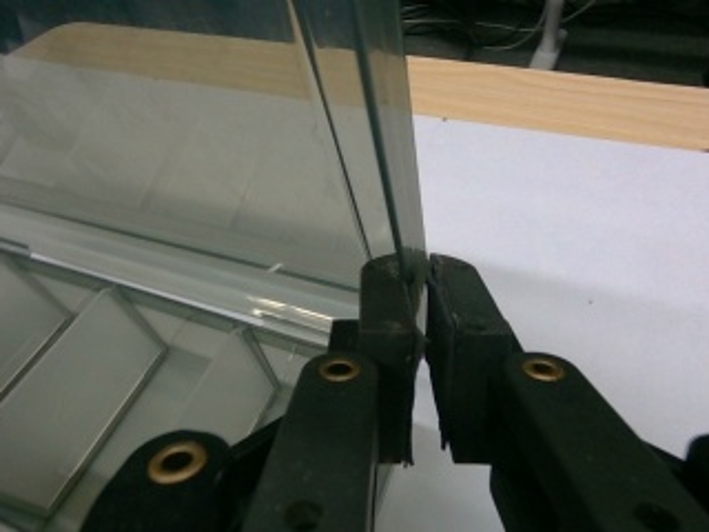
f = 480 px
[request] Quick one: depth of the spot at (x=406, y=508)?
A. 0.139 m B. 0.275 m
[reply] A
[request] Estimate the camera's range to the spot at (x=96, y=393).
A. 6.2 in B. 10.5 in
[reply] A
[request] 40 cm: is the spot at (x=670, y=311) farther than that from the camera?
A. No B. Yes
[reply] A
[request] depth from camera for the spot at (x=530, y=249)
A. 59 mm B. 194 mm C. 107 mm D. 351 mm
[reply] B
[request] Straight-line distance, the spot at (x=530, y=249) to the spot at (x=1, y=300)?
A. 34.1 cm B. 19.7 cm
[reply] B
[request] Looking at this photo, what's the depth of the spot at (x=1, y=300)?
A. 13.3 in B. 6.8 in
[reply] B
